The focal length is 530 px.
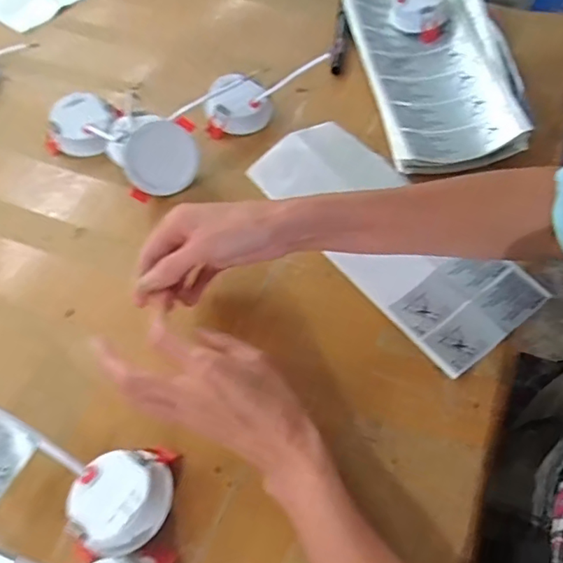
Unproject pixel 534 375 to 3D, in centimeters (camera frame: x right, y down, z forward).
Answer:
(25.6, 9.5, 51.6)

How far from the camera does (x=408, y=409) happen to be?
414mm

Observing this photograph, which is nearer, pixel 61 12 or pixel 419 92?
pixel 419 92

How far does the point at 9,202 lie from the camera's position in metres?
0.570

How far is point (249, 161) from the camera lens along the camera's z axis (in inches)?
22.35

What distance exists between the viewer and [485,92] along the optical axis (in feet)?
1.809

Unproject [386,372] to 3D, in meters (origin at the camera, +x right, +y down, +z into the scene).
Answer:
(0.088, 0.076, 0.434)

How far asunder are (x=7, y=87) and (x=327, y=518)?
0.629 m

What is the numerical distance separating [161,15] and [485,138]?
481mm

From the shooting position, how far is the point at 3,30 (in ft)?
2.405

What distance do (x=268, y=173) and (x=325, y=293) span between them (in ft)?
0.491

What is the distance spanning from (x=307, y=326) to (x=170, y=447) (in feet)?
0.491

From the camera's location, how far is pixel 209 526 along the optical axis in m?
0.385

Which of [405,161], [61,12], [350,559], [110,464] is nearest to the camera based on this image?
[350,559]

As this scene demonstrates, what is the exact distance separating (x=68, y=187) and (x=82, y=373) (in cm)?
22.1

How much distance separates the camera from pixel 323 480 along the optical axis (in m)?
0.349

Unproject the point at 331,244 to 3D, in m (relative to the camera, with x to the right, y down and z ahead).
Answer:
(0.041, -0.030, 0.421)

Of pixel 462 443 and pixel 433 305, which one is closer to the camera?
pixel 462 443

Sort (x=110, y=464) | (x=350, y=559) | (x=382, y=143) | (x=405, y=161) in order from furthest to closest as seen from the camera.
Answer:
(x=382, y=143) > (x=405, y=161) > (x=110, y=464) > (x=350, y=559)

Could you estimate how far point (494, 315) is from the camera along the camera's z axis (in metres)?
0.445

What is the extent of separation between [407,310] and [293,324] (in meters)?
0.101

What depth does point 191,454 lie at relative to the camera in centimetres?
41.2

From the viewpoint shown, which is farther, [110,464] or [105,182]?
[105,182]
